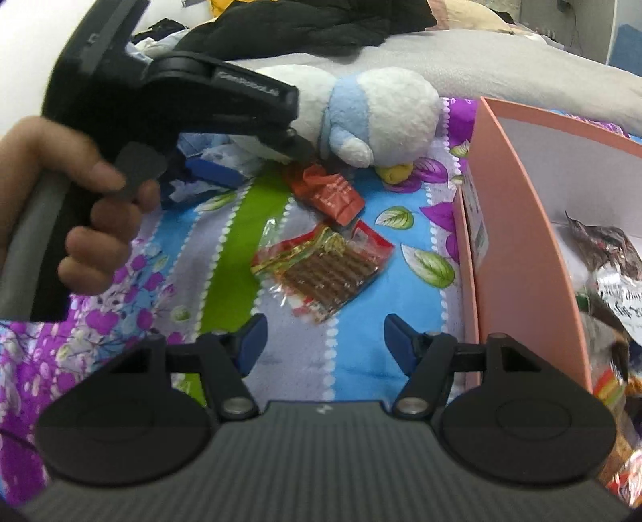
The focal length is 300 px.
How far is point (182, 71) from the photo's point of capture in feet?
0.369

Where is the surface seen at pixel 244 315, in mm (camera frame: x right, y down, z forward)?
(-62, 49, 213)

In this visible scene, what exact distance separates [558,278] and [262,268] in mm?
207

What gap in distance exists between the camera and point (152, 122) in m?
0.132

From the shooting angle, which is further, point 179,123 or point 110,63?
point 179,123

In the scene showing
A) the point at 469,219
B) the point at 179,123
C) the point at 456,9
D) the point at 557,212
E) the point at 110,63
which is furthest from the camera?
the point at 456,9

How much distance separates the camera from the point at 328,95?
0.253m

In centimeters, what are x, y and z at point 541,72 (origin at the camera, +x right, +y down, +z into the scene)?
(40.9, -33.9, 37.9)

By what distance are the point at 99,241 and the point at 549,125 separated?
12.69 inches

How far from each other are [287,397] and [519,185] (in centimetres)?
17.7

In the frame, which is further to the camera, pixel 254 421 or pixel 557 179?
pixel 557 179

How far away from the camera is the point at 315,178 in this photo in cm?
27.3

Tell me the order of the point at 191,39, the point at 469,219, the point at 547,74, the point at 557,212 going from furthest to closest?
the point at 191,39 → the point at 547,74 → the point at 557,212 → the point at 469,219

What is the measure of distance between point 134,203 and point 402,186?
0.789 ft

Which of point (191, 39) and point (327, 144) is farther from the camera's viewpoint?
point (191, 39)

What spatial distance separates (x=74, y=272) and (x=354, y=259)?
0.194 m

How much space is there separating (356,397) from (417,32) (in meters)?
0.779

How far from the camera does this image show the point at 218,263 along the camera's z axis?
0.807ft

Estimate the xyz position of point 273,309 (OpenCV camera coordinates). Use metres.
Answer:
(-0.040, 0.044, 0.213)

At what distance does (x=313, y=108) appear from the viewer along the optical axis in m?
0.251

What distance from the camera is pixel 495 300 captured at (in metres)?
0.140

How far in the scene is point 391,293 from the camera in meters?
0.213

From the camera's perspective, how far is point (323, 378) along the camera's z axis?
176 mm
